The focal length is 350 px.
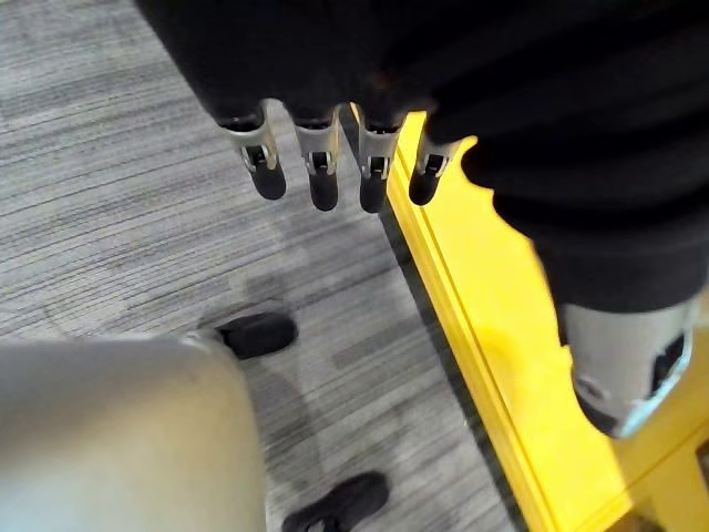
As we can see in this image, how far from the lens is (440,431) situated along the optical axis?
0.626 m

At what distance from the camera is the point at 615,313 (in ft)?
0.210

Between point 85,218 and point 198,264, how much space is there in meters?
0.167

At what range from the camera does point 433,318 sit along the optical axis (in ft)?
2.104

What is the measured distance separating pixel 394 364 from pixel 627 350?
54.9 cm

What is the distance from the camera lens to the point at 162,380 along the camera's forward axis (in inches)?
6.19

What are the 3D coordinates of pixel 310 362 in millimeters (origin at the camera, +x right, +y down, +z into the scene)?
(-86, 131, 581)

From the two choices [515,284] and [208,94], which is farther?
[515,284]

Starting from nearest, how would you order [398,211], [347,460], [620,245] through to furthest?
[620,245], [398,211], [347,460]

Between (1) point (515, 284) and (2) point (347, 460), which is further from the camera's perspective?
(2) point (347, 460)

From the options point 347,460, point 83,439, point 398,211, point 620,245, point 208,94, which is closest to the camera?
point 620,245

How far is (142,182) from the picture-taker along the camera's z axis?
1.742ft

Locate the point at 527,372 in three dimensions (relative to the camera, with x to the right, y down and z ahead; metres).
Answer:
(0.202, 0.106, 0.420)

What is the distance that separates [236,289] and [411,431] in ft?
1.281

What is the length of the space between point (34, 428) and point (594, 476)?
547mm

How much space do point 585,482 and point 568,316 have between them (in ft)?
1.546

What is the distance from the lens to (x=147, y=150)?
1.757ft

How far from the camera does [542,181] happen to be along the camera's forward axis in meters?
0.057

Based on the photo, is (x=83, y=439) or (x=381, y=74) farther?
(x=83, y=439)

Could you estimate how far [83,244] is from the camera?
506 mm

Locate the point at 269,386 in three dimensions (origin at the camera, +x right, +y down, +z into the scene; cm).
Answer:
(-15.0, 16.4, 56.2)

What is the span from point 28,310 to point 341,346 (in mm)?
454

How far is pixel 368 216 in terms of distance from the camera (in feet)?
2.041
